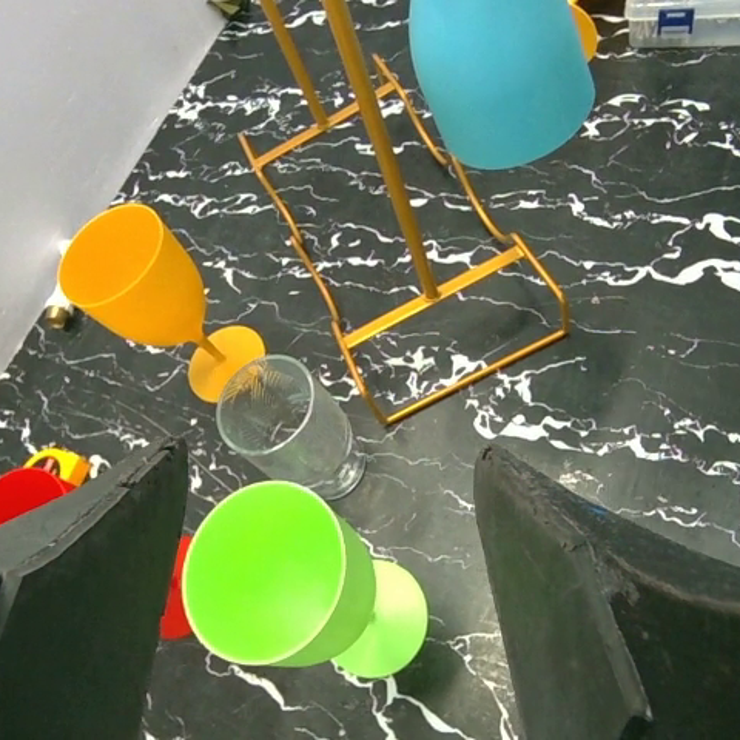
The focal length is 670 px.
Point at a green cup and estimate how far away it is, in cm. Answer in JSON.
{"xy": [298, 605], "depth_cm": 37.8}
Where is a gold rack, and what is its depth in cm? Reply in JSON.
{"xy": [478, 273], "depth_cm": 52.3}
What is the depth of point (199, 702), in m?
0.458
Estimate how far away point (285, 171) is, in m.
0.672
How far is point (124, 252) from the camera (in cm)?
48.2
